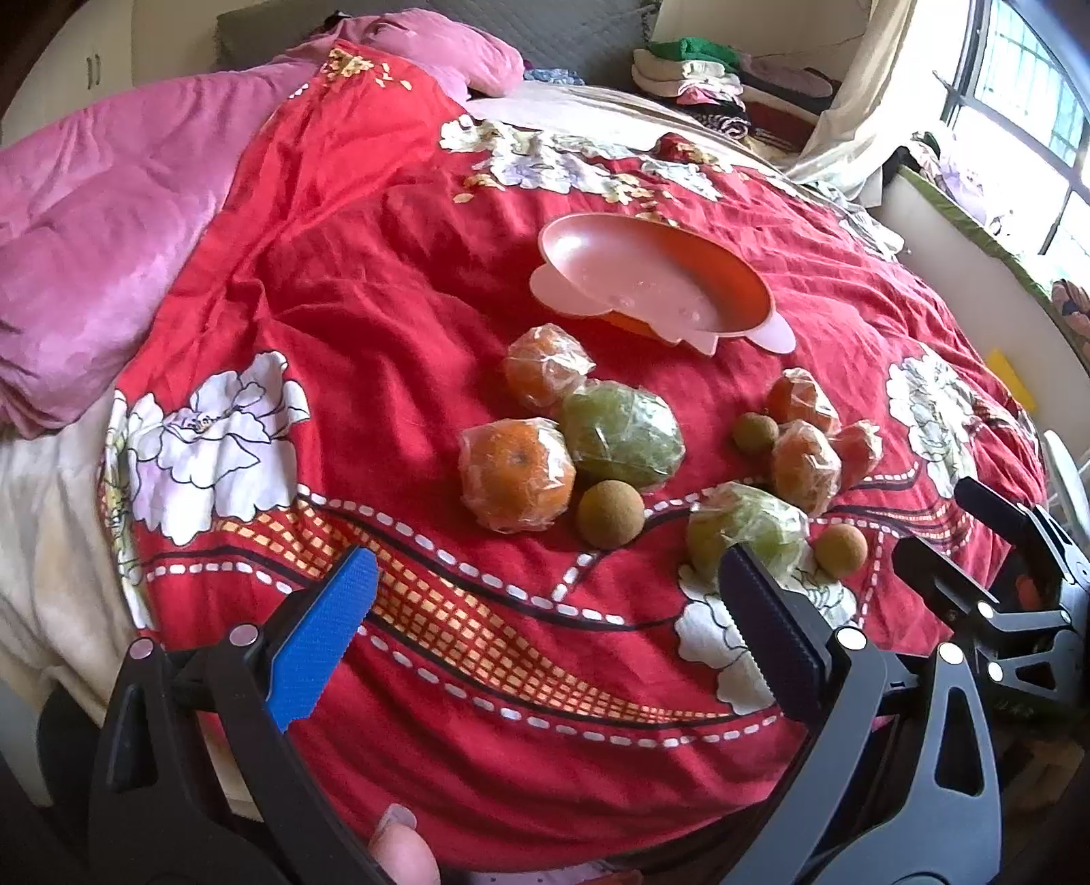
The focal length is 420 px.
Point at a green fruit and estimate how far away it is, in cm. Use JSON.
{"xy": [618, 431], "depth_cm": 15.8}
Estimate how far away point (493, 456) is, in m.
0.136
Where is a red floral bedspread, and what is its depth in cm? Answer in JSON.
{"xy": [558, 702], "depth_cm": 12.0}
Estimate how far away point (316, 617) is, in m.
0.074
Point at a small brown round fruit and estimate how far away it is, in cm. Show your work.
Location: (611, 508)
Endpoints: (610, 480), (610, 549)
Apparent span = 549 - 480 = 69 px
Actual span ≈ 2.6 cm
Distance from the camera = focal length * actual span / apparent span = 420 * 2.6 / 69 = 15.8 cm
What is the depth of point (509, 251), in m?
0.249
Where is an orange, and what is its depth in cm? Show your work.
Location: (516, 468)
Endpoints: (462, 479), (574, 471)
Apparent span = sqrt((574 - 462)^2 + (479 - 471)^2) = 112 px
Actual span ≈ 3.8 cm
Distance from the camera = focal length * actual span / apparent span = 420 * 3.8 / 112 = 14.2 cm
